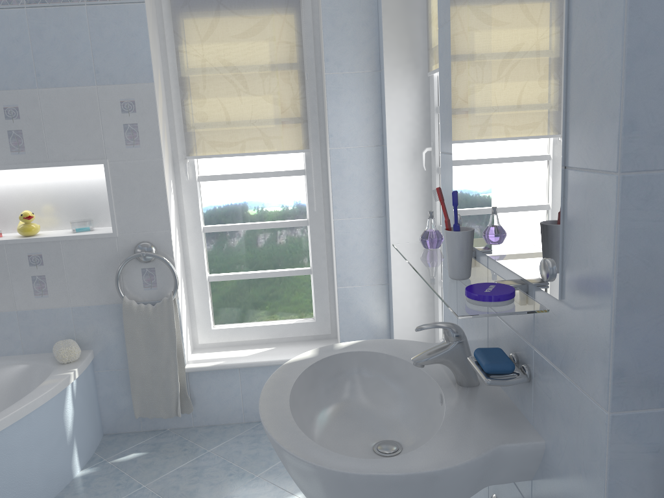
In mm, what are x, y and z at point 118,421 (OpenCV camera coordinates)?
(-1055, 853, 2849)

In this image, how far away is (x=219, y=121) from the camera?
277 centimetres

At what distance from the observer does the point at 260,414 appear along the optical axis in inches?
46.7

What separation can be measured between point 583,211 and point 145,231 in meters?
2.22

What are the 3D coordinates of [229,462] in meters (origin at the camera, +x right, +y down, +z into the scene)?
(-0.46, 0.95, 2.55)

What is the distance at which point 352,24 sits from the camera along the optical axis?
256cm

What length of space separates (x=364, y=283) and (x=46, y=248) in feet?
4.90

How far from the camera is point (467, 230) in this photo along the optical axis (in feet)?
3.73

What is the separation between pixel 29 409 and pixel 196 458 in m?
0.75

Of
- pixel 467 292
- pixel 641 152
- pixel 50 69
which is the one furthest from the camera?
pixel 50 69

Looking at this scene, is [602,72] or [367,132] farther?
[367,132]

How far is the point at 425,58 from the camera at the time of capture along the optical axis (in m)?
2.51

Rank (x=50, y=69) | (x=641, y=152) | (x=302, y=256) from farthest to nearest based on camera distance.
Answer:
(x=302, y=256) → (x=50, y=69) → (x=641, y=152)

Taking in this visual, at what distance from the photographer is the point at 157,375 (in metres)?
2.74

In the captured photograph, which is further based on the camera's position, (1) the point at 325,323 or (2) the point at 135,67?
(1) the point at 325,323

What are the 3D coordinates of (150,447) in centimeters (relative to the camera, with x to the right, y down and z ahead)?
(-86, 94, 272)

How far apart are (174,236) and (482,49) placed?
74.8 inches

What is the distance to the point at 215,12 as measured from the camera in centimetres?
267

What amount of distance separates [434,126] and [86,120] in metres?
1.54

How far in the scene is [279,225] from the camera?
9.55 ft

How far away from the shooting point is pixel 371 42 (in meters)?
2.58

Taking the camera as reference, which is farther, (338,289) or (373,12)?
(338,289)

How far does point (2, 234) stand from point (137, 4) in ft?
4.25
